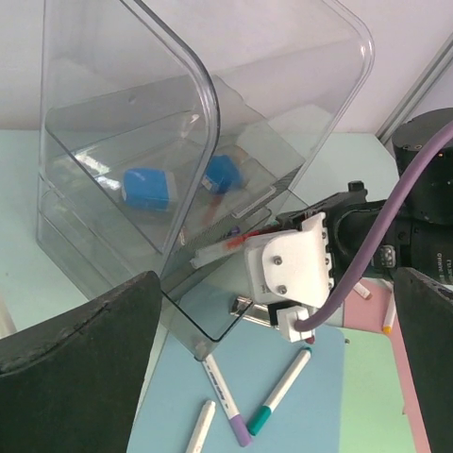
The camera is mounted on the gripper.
Input: In which lateral direction, left or right, does the teal-capped marker @ x=267, y=408 sit relative to the gripper?
Output: Left.
Input: The gripper tips — how far from the white marker @ x=209, y=408?
Output: It measures 317 mm.
Input: How far should I advance the hand so its fingertips are level with the teal-capped marker @ x=267, y=408?
Output: Close to 45 mm.
